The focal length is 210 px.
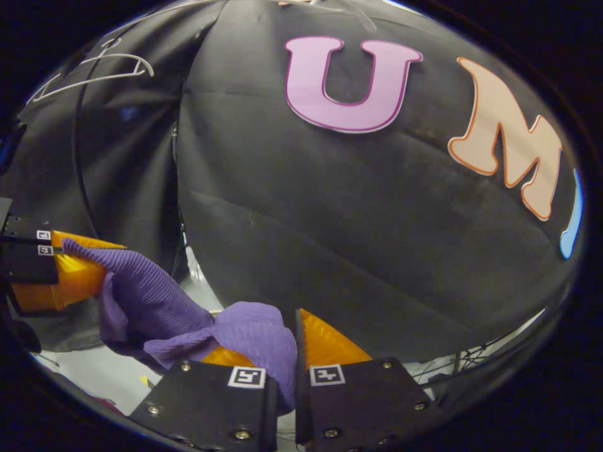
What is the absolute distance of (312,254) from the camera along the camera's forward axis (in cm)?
50.5

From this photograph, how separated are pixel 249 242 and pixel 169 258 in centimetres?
55.3

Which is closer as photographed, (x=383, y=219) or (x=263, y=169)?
(x=383, y=219)

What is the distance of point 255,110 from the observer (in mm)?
422

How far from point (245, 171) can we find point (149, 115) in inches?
17.07

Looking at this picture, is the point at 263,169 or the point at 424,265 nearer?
the point at 424,265

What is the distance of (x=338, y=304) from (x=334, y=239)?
0.224 metres

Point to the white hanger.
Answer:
(111, 78)

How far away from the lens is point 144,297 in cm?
11.0

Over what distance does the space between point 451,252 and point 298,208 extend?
14.71 inches

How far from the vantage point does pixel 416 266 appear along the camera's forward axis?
391mm

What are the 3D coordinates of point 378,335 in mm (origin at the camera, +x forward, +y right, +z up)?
(507, 248, -381)

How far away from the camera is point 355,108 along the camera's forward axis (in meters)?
0.337

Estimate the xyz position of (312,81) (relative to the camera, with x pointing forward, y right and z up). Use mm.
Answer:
(346, 35, 374)

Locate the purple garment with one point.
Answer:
(157, 301)

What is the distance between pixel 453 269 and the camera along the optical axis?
347 mm

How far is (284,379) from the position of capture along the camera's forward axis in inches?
2.53

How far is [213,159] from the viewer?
0.529 m

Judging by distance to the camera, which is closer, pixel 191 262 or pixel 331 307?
pixel 331 307
